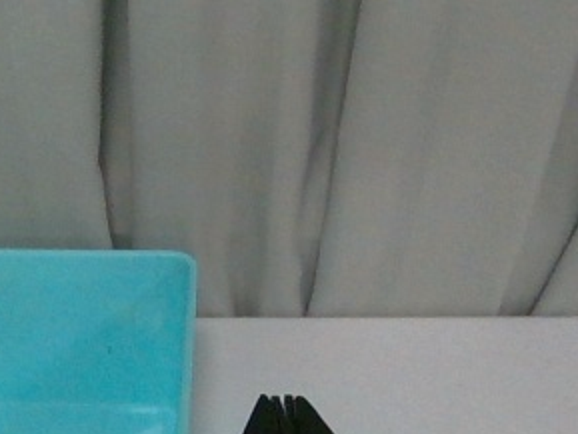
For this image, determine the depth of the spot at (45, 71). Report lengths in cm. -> 40.7 centimeters.
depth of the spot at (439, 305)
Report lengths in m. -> Around 0.544 meters.
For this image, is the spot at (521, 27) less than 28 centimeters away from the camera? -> No
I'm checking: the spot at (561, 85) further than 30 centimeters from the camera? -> Yes
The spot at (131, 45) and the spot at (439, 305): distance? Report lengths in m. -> I get 0.270 meters.
